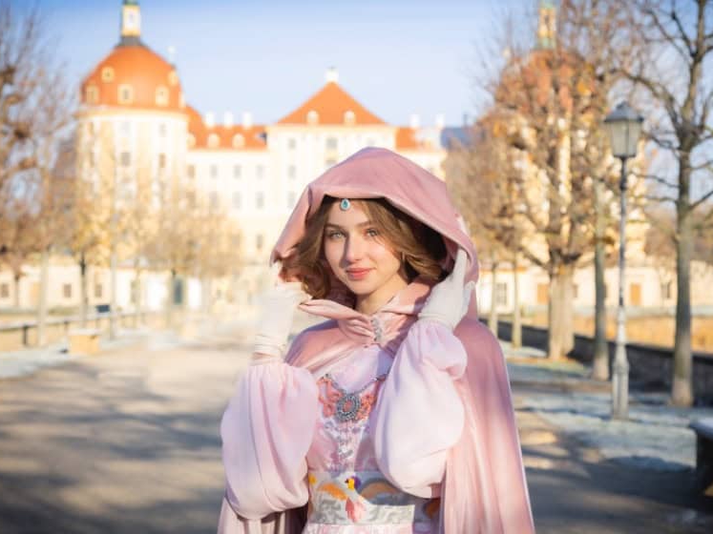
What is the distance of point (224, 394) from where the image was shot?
17.7 m

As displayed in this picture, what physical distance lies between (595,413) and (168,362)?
1316 centimetres

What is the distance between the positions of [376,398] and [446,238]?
0.49 metres

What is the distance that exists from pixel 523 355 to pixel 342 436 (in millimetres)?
26914

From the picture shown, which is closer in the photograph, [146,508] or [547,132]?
[146,508]

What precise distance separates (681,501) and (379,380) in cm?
652

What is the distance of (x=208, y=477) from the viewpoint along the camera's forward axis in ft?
31.6

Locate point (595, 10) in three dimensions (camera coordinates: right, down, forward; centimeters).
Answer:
(492, -528, 2103)

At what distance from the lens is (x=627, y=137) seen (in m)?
14.9

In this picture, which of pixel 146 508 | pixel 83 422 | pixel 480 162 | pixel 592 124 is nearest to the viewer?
pixel 146 508

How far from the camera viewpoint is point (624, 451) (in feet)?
37.2

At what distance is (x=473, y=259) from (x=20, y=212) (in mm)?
24026

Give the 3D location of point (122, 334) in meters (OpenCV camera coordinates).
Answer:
(-9.21, 2.65, 40.81)

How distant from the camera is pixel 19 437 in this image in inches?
486

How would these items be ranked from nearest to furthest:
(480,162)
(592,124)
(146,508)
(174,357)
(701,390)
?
(146,508) < (701,390) < (592,124) < (174,357) < (480,162)

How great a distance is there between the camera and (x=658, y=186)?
2954cm

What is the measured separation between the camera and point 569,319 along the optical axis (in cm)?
2769

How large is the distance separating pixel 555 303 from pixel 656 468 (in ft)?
54.9

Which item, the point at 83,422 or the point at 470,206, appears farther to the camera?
the point at 470,206

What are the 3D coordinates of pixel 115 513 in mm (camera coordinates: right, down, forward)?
(-1843, 1884, 7909)

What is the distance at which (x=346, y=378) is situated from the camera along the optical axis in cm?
294

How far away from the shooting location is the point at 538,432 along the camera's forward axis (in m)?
12.9

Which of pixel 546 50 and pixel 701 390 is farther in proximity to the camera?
pixel 546 50
